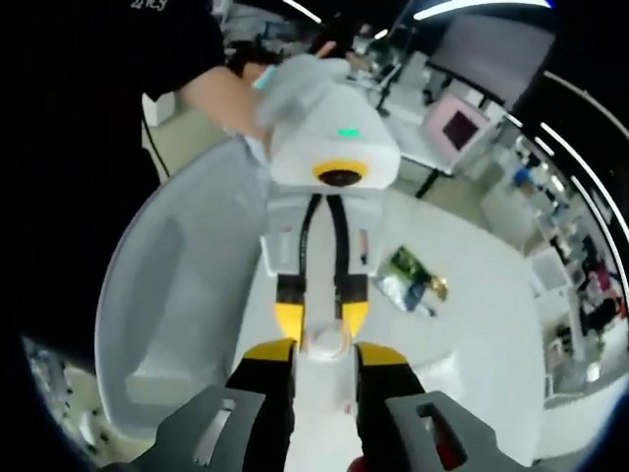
Camera-to-point (355, 206) range (millimeters)? Answer: 151 millimeters
Camera-to-point (272, 329) range (millimeters)? Answer: 314 millimeters
Camera-to-point (244, 341) range (millimeters)? Answer: 289 millimeters
Camera-to-point (176, 224) range (millimeters)? Answer: 221 millimeters
Camera-to-point (416, 244) range (millimeters)? Answer: 525 millimeters
Camera-to-point (489, 342) range (millimeters)? Answer: 412 millimeters
What's the camera's distance to point (198, 209) (millimeters)? Answer: 258 millimeters
Please estimate how far point (176, 224) lies from point (355, 206). [millimeters] Answer: 230 millimeters
